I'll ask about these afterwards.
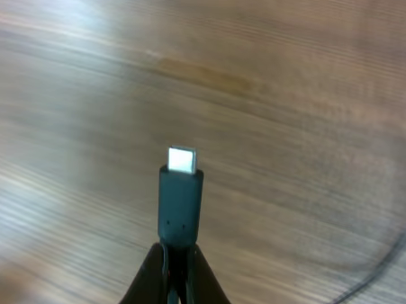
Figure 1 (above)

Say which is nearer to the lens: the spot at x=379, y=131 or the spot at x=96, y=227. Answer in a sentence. The spot at x=379, y=131 is closer.
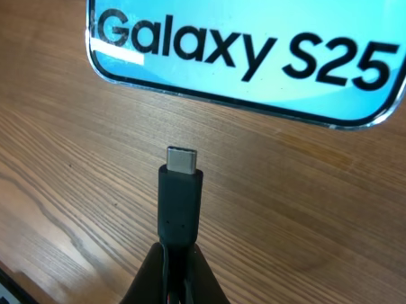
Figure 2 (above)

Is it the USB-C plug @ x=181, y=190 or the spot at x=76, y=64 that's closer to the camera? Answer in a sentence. That would be the USB-C plug @ x=181, y=190.
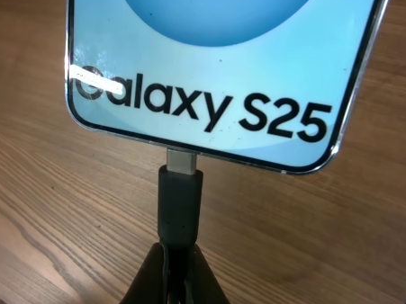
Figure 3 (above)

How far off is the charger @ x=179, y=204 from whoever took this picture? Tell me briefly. 0.086 m.
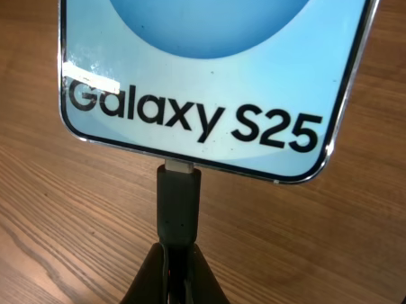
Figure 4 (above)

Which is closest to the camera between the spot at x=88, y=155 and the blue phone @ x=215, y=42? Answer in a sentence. The blue phone @ x=215, y=42 is closest.
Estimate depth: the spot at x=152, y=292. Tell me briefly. Depth: 0.062 m.
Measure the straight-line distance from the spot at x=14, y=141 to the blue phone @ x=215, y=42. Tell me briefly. 0.523 m or so.
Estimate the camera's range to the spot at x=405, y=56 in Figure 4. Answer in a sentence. It's about 0.375 m away.
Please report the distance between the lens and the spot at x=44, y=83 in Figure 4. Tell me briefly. Roughly 0.492 m from the viewpoint.
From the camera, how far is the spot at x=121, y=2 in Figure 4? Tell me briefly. Roughly 0.065 m from the viewpoint.
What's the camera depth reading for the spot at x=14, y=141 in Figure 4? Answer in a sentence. The camera is 0.472 m from the spot at x=14, y=141 in Figure 4.
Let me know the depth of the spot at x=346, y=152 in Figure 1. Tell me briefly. 0.234 m, roughly.
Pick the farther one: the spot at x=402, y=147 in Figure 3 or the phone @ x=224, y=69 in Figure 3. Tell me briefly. The spot at x=402, y=147 in Figure 3.
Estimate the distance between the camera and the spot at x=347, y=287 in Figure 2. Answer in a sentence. It's about 0.318 m away.
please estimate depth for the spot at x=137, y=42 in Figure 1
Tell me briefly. Looks like 0.239 m.
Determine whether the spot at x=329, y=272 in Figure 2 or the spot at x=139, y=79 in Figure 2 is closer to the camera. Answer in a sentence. The spot at x=139, y=79 in Figure 2 is in front.
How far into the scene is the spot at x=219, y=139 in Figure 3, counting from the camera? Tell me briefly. Roughly 0.069 m.
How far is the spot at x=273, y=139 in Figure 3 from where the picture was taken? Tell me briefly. 0.066 m or so.
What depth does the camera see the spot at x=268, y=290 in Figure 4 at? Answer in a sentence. Its depth is about 0.338 m.
